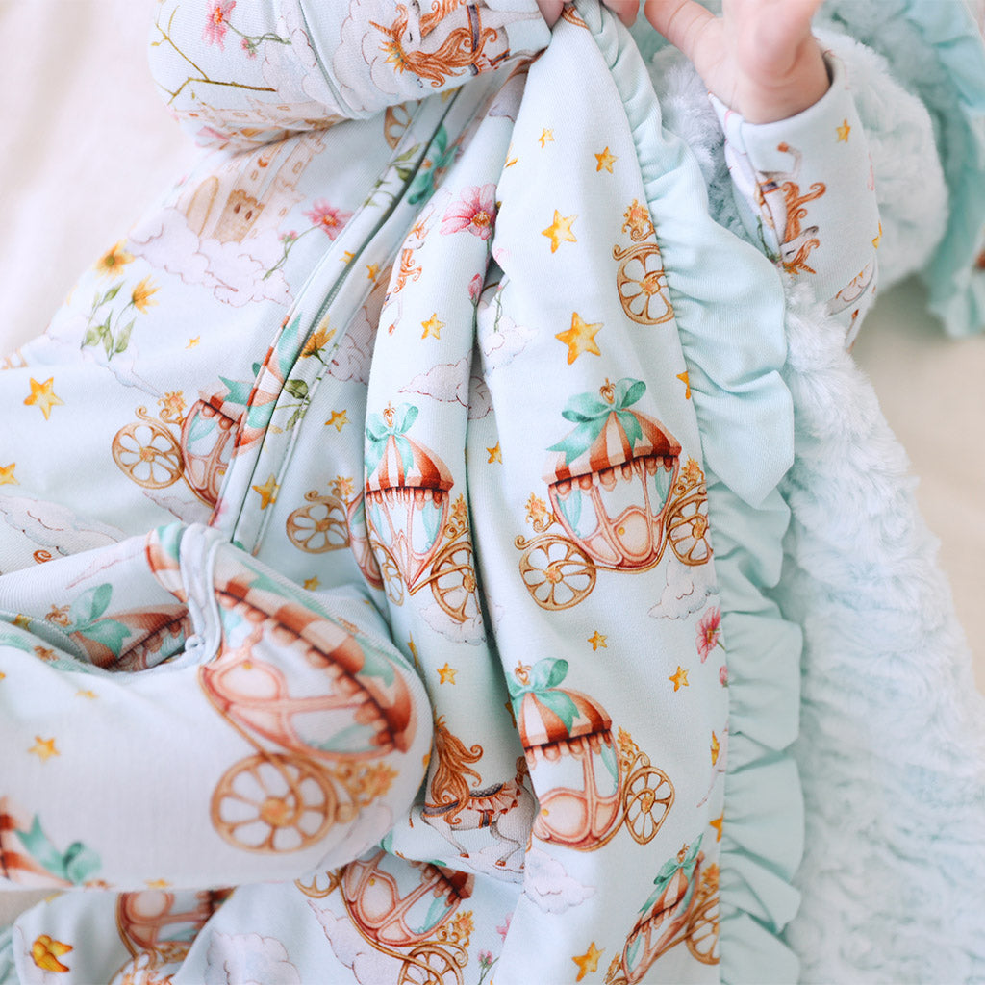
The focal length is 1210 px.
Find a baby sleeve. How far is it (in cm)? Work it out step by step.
Location: (812, 198)
Opposite edges: (786, 119), (853, 340)
Size in the image = √((853 − 786)² + (340 − 119)²) = 231 px
Real size ≈ 8.0 cm
Depth = focal length × real size / size in the image = 1210 × 8.0 / 231 = 41.9 cm
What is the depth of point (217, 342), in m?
0.459
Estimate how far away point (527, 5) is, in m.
0.432
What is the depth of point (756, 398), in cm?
42.8
